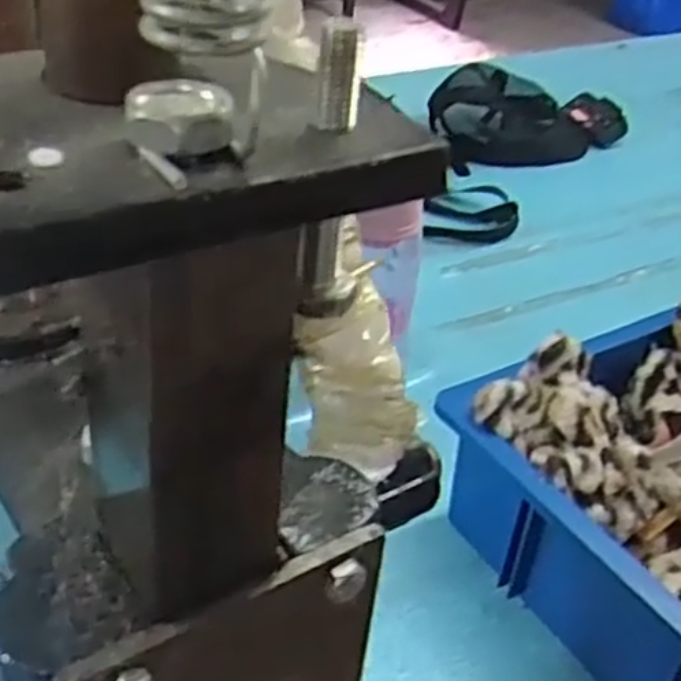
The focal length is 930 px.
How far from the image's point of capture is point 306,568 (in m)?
0.208

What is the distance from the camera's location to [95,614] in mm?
190

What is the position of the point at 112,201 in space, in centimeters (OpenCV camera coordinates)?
(-3.3, -2.0, 13.3)

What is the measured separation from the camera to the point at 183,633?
19.0cm

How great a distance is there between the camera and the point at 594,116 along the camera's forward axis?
137.6 centimetres

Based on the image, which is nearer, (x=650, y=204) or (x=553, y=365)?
(x=553, y=365)

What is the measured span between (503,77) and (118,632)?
1.318m

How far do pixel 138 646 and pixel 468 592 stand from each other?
0.503 m

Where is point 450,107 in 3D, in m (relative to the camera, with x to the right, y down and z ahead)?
(0.155, -0.329, 1.315)

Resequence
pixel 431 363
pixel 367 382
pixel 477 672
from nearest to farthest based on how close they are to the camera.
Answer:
1. pixel 367 382
2. pixel 477 672
3. pixel 431 363

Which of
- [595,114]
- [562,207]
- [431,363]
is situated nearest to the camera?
[431,363]

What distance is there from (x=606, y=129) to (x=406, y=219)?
2.801 feet

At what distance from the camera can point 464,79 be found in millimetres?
1342

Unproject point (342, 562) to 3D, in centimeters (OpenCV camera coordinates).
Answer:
(0.0, 5.0, 21.1)

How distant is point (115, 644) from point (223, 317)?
0.075 meters

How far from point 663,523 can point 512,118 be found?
826 mm

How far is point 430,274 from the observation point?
1033mm

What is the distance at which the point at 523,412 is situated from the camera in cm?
63.1

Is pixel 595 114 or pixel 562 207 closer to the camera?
pixel 562 207

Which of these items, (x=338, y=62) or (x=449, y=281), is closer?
(x=338, y=62)

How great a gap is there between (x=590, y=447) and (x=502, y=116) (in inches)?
32.47

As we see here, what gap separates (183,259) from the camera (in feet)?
0.477

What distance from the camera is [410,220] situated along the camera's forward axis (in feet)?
2.284
